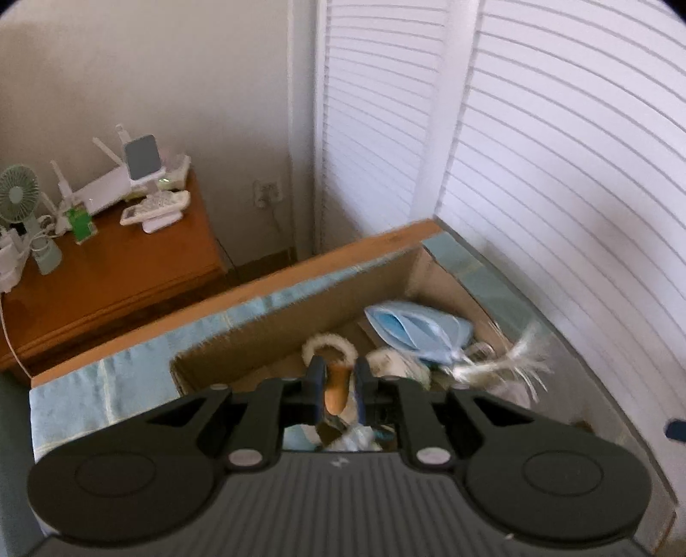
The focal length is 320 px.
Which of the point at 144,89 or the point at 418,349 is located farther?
the point at 144,89

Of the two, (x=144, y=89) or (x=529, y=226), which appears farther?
(x=144, y=89)

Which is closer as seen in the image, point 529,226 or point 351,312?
point 351,312

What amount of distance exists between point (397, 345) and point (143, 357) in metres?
0.239

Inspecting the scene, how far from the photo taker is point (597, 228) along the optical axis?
0.775 feet

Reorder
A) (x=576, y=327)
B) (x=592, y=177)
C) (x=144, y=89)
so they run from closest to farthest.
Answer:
1. (x=592, y=177)
2. (x=576, y=327)
3. (x=144, y=89)

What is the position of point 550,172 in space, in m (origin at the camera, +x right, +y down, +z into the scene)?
(0.220, -0.120, 0.265)

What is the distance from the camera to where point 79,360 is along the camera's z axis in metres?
0.253

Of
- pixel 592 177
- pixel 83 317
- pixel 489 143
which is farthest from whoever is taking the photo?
pixel 83 317

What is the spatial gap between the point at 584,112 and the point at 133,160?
0.628m

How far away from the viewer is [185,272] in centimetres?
42.5

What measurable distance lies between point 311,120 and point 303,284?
0.597 metres

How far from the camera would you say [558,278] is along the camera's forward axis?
302 millimetres

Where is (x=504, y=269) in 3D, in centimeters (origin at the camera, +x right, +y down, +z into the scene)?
(21.2, -2.3, 37.2)

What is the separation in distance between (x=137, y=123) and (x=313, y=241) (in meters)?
0.661

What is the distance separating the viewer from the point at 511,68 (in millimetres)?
244

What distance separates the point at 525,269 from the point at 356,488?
37.2 cm

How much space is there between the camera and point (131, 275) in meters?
0.414

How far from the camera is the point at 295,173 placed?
33.67 inches

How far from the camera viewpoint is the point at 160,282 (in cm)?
40.8

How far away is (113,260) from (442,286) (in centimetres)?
49.4

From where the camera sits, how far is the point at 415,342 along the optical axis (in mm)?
247

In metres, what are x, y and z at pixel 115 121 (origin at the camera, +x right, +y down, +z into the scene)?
(-0.493, -0.365, 0.503)
